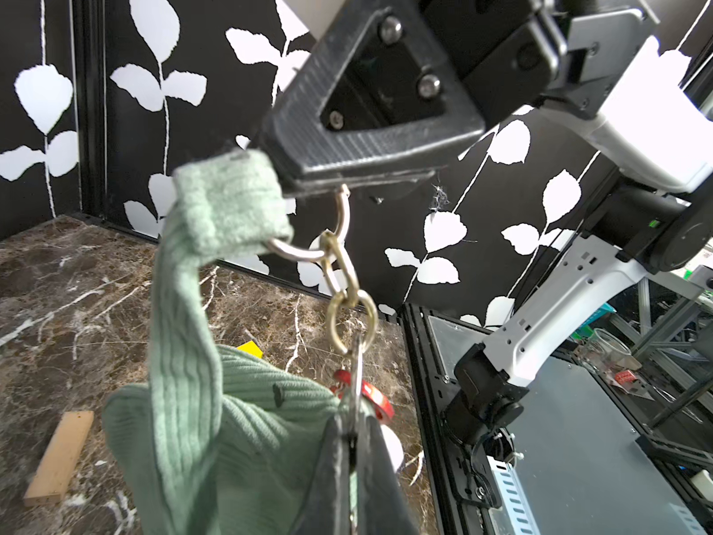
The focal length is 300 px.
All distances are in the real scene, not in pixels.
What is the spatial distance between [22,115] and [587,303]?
82.3 centimetres

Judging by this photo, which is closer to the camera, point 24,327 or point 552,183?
point 24,327

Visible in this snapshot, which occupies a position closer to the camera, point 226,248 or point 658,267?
point 226,248

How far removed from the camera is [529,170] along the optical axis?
61.0cm

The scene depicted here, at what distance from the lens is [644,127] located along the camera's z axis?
0.702 feet

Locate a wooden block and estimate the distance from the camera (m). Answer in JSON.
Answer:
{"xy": [59, 457], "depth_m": 0.285}

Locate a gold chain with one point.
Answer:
[346,288]

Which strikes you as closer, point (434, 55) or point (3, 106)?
point (434, 55)

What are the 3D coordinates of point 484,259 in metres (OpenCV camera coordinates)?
(0.298, -0.019, 0.703)

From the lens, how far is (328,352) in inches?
20.73

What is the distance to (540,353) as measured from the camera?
14.77 inches

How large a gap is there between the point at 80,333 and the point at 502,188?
75.0 centimetres

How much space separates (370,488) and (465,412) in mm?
440

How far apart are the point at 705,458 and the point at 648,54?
2.883ft

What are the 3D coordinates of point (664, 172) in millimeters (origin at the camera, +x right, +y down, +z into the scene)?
(255, -73, 247)

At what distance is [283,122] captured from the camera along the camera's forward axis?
6.7 cm

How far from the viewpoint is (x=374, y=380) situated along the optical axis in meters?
0.52

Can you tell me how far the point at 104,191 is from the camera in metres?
0.62

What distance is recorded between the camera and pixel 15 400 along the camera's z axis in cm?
31.5
